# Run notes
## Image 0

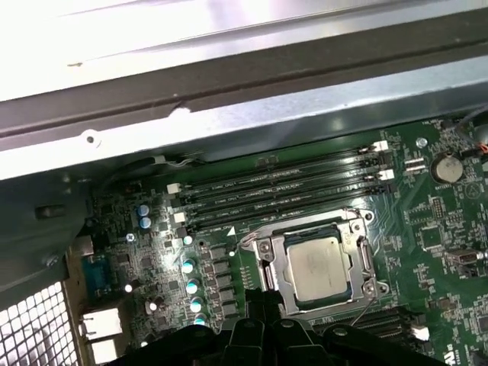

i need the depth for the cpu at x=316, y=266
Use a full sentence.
The distance between the camera and the cpu at x=316, y=266 comes out to 21.7 centimeters.
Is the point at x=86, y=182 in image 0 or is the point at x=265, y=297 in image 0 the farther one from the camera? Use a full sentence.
Comparing the point at x=86, y=182 in image 0 with the point at x=265, y=297 in image 0, the object at greater depth is the point at x=86, y=182 in image 0.
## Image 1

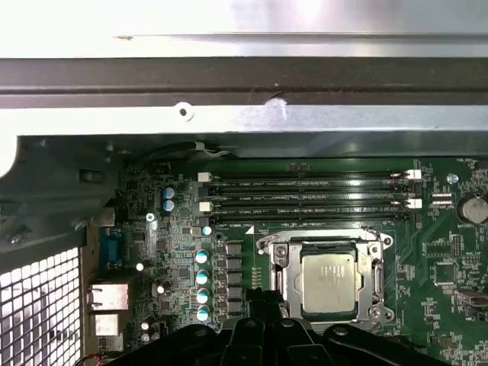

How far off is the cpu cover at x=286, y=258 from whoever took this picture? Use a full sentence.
In camera coordinates, the cpu cover at x=286, y=258 has a depth of 22.0 centimeters.
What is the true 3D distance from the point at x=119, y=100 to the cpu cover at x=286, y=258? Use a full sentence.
The cpu cover at x=286, y=258 lies at a distance from the point at x=119, y=100 of about 17.4 centimeters.
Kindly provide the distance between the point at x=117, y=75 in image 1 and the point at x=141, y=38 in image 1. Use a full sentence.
The 3D distance between the point at x=117, y=75 in image 1 and the point at x=141, y=38 in image 1 comes to 20.4 centimeters.
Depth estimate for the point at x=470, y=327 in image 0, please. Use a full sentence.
Looking through the camera, the point at x=470, y=327 in image 0 is about 22.9 centimeters away.
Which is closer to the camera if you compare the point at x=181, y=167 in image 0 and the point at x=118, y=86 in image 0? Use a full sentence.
From the camera's viewpoint, the closer of the point at x=181, y=167 in image 0 and the point at x=118, y=86 in image 0 is the point at x=118, y=86 in image 0.
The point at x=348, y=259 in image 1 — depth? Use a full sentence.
The depth of the point at x=348, y=259 in image 1 is 21.7 centimeters.
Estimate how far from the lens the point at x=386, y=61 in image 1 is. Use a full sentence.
Seen from the camera, the point at x=386, y=61 in image 1 lies at a depth of 7.5 centimeters.
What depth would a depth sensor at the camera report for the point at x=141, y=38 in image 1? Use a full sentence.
The range from the camera to the point at x=141, y=38 in image 1 is 24.7 centimeters.
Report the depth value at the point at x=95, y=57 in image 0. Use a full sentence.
The distance between the camera and the point at x=95, y=57 in image 0 comes out to 24.5 centimeters.
